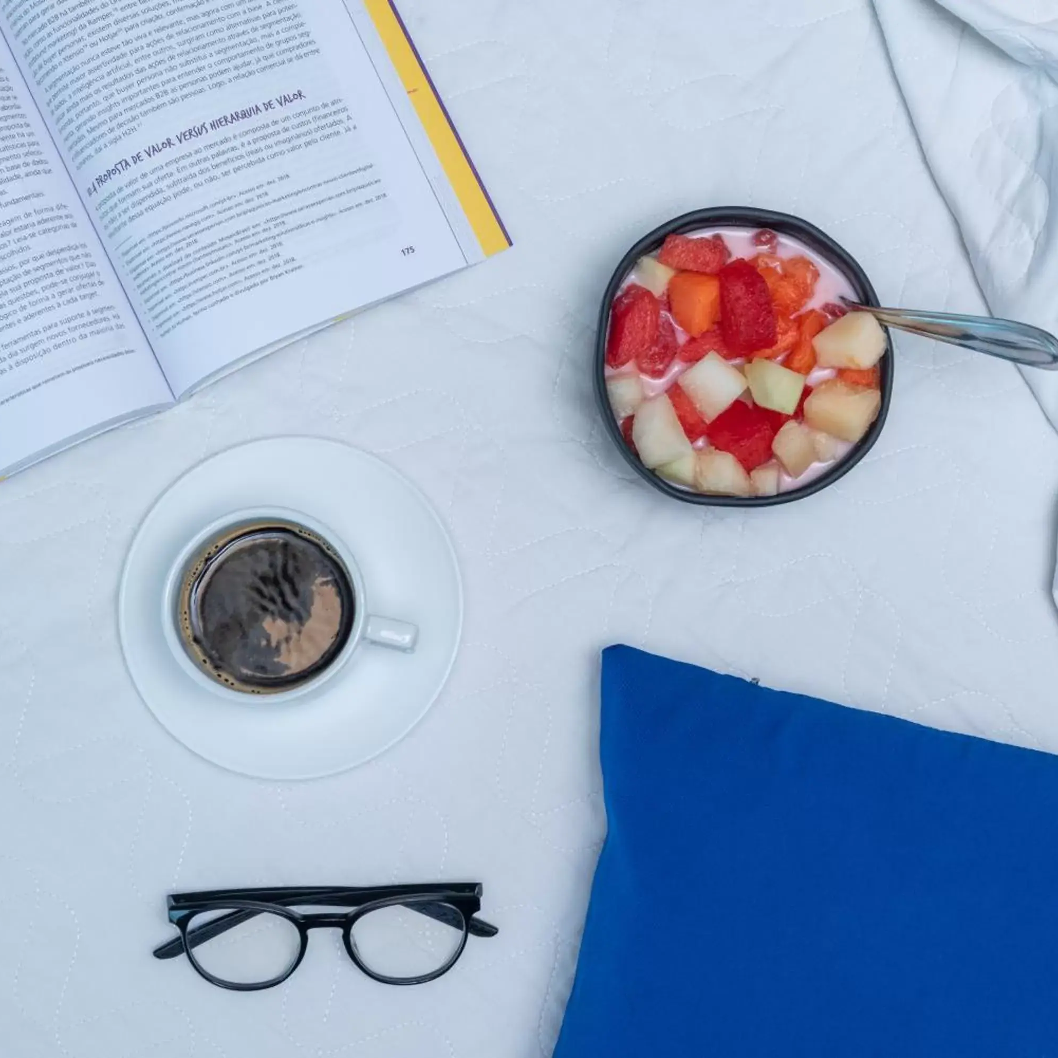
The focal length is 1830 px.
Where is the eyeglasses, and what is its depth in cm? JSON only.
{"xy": [367, 930], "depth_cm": 76.7}
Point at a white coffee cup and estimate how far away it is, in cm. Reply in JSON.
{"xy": [338, 553], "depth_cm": 74.7}
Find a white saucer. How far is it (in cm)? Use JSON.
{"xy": [390, 587], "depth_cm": 76.3}
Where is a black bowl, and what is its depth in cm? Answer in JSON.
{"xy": [738, 222], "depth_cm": 74.9}
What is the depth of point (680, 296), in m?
0.739
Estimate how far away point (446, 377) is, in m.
0.782
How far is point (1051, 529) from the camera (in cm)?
79.4
